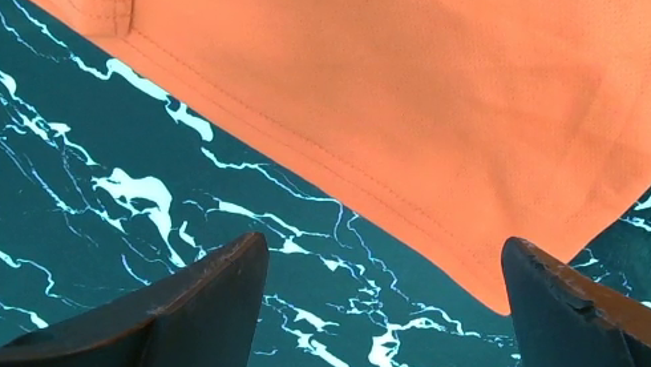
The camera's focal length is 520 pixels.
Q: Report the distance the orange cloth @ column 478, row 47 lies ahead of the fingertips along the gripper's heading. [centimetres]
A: That'd be 7.4 cm.
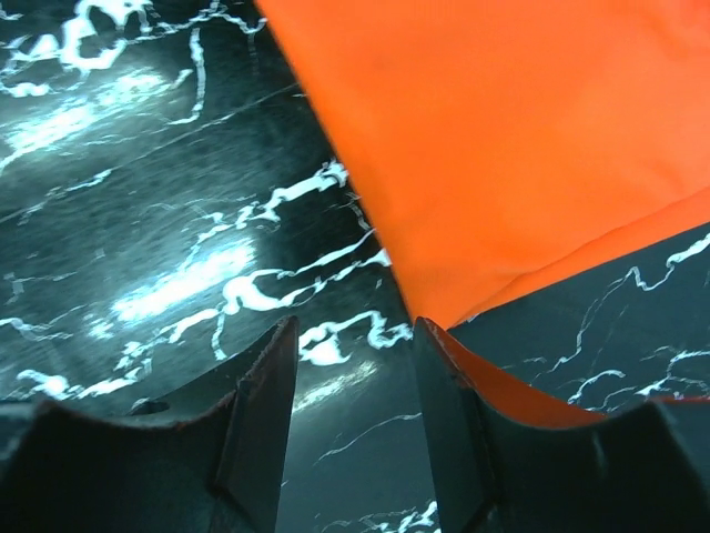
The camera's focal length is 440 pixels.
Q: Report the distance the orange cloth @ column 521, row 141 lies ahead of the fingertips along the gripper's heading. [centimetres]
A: That'd be 8.8 cm.
